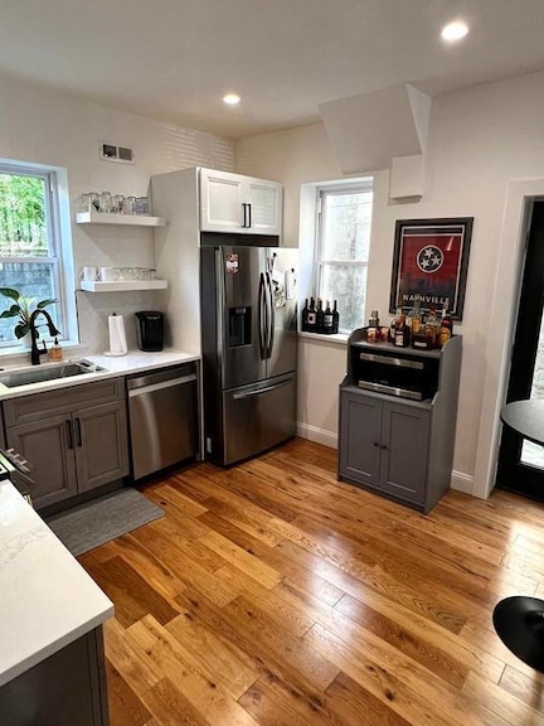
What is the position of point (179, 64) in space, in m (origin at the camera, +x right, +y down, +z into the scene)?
(-0.54, -1.74, 2.47)

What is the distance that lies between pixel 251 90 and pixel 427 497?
2.95m

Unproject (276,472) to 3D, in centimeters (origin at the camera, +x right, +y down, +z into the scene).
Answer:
(3, 85, 354)

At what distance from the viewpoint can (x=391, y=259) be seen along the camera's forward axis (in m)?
3.35

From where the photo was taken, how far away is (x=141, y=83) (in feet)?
9.08

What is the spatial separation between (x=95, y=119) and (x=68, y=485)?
8.64ft

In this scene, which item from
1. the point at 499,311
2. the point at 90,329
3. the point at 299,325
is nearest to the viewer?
the point at 499,311

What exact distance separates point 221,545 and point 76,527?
0.95 metres

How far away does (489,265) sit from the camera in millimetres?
2896

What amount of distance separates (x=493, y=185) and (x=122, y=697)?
3328 mm

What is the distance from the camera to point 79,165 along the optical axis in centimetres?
317

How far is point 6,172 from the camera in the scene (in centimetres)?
298

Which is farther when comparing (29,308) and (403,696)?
(29,308)

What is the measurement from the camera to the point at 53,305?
333 centimetres

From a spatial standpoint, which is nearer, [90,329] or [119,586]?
[119,586]

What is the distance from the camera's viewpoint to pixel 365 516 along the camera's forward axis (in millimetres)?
2968

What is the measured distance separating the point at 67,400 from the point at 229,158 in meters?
2.77

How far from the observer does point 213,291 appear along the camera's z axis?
10.8ft

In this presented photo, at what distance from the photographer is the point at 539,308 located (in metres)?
2.86

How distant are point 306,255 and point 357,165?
875 millimetres

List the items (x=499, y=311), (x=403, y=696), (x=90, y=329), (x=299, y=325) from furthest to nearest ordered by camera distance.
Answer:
(x=299, y=325), (x=90, y=329), (x=499, y=311), (x=403, y=696)

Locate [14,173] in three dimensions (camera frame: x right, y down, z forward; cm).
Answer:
(-182, -134, 302)

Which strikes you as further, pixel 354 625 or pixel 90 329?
pixel 90 329
